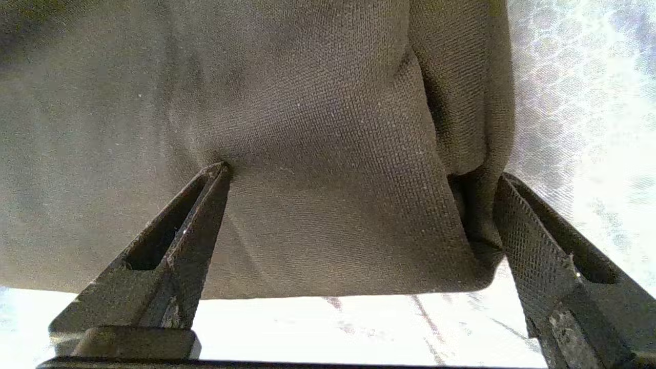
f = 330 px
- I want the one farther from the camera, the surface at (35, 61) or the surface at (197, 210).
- the surface at (35, 61)
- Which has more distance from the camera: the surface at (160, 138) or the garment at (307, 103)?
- the surface at (160, 138)
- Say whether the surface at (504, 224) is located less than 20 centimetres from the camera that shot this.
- yes
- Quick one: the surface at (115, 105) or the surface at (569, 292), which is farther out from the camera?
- the surface at (115, 105)
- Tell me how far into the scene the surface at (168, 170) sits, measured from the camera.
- approximately 14.6 centimetres
